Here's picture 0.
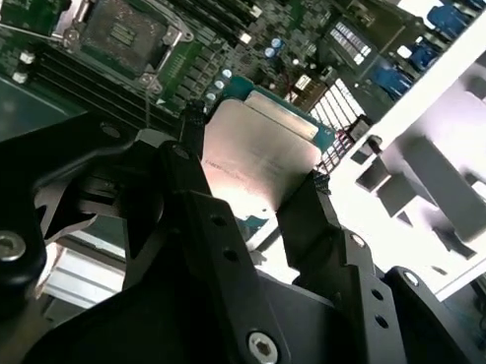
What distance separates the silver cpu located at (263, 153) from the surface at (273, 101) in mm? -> 19 millimeters
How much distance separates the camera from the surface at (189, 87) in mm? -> 352 millimeters
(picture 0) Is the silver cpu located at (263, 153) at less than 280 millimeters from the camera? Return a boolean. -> true
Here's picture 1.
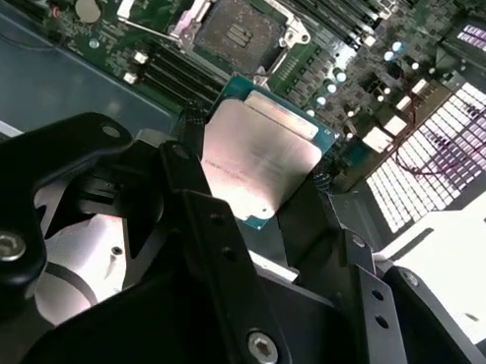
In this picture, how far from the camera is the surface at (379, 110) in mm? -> 357 millimeters
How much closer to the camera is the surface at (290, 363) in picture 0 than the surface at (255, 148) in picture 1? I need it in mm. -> 76 millimeters
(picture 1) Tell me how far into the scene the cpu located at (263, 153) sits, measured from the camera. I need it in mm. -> 141 millimeters
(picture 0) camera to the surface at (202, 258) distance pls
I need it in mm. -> 74 millimeters
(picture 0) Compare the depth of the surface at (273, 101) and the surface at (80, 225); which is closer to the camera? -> the surface at (80, 225)
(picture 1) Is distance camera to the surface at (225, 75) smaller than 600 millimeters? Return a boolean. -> true
